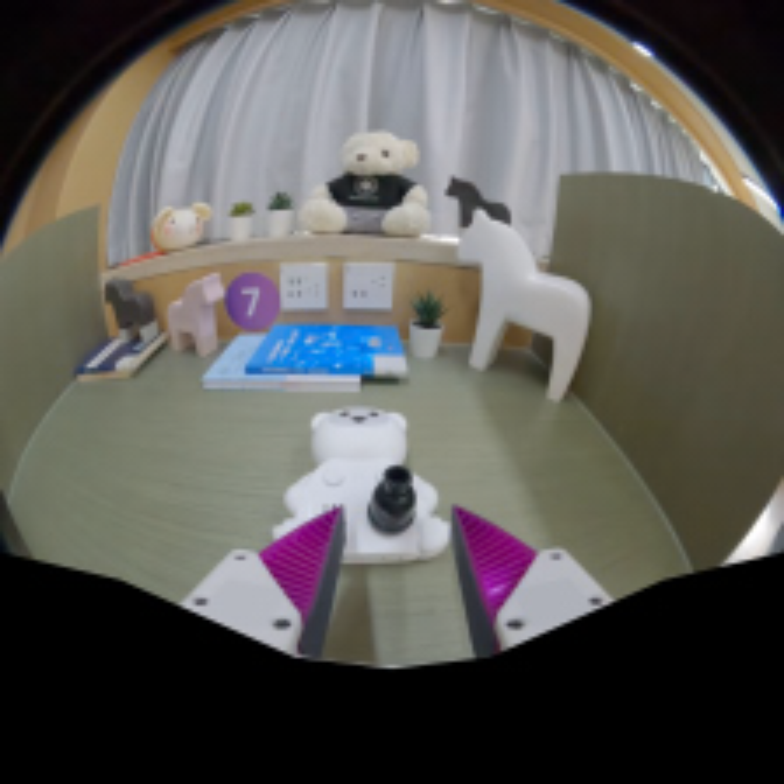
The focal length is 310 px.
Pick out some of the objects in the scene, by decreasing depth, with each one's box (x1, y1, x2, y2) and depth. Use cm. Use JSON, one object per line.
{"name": "small potted plant", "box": [231, 203, 256, 242], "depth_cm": 54.1}
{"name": "purple round number sign", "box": [224, 273, 280, 332], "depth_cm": 52.1}
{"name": "white electrical outlet", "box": [343, 262, 396, 312], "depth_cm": 51.8}
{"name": "small potted plant", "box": [266, 192, 294, 238], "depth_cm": 51.6}
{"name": "black horse figurine", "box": [444, 175, 511, 228], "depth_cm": 51.2}
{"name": "small potted plant", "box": [410, 290, 448, 357], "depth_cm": 51.0}
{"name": "white electrical outlet", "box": [280, 262, 329, 312], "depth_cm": 50.9}
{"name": "white bear-shaped object", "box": [298, 130, 430, 238], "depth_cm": 49.7}
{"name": "blue book", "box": [245, 326, 406, 378], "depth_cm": 46.5}
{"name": "white bear-shaped object", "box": [150, 203, 214, 252], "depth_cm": 45.8}
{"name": "pink horse figurine", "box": [168, 273, 224, 357], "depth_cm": 45.8}
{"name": "light blue book", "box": [203, 332, 360, 392], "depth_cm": 42.3}
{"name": "white horse figurine", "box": [458, 210, 592, 402], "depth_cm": 41.4}
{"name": "white bear-shaped object", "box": [273, 406, 452, 564], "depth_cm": 25.5}
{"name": "black cylindrical plastic part", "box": [368, 466, 416, 532], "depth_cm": 18.3}

